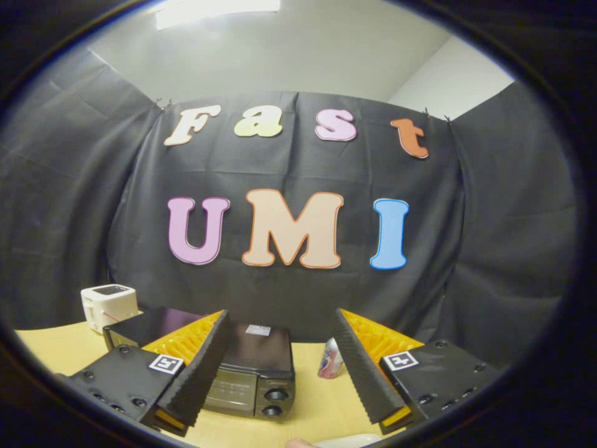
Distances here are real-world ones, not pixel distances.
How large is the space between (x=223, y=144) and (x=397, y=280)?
0.971 meters

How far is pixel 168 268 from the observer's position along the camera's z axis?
2.319ft

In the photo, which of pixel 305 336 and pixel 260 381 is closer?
pixel 260 381

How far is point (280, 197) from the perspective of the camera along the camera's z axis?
0.720 m

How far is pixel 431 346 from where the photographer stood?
0.209 ft

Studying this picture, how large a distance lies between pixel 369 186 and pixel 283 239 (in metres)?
0.402

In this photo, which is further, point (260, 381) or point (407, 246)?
point (407, 246)

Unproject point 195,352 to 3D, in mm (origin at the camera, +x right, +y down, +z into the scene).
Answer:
(-51, 74, 73)

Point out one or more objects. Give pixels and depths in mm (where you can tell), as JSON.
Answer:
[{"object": "toaster oven", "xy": [255, 370], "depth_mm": 220}, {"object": "pink-and-white drink can", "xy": [331, 359], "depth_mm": 405}, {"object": "wooden table", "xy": [317, 404]}]

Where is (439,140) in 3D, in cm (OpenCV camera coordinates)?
(75.0, -51.1, 79.0)

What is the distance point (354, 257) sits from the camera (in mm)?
702

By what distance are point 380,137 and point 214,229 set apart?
2.730 feet

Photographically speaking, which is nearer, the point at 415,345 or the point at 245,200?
the point at 415,345

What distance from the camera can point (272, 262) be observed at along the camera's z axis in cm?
68.7

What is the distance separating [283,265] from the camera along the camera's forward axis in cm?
69.0

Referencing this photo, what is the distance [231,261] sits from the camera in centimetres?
69.5

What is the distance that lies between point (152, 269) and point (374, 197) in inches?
38.78

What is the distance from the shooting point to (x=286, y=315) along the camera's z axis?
0.670 metres
